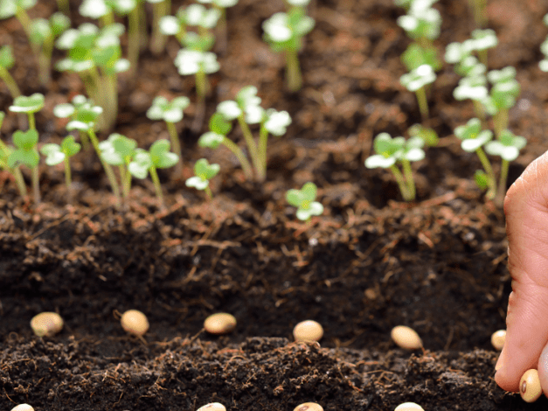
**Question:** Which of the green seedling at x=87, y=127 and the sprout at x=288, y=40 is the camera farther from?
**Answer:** sprout

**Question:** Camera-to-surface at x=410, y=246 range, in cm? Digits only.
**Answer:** 29.2

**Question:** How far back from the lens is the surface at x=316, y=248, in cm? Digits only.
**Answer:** 28.9

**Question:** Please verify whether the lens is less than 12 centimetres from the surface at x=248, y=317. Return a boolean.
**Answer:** false

